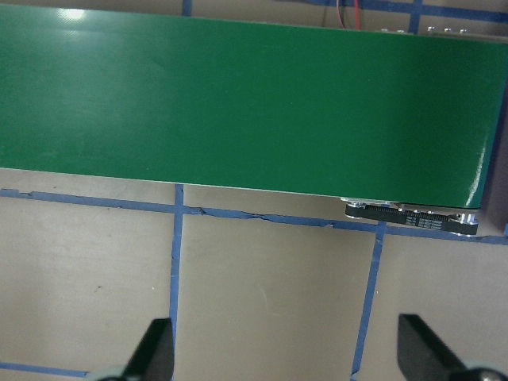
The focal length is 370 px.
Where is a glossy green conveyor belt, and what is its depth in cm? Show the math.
Position in the image: (148, 97)
Edges: (240, 186), (255, 23)
Span in pixels = √((255 - 240)² + (186 - 23)²) = 164 px
Real span ≈ 14.5 cm
Depth = focal length · real span / span in pixels = 370 · 14.5 / 164 = 32.7 cm
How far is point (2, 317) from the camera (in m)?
0.470
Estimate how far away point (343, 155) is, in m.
0.339
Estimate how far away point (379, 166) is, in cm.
34.0
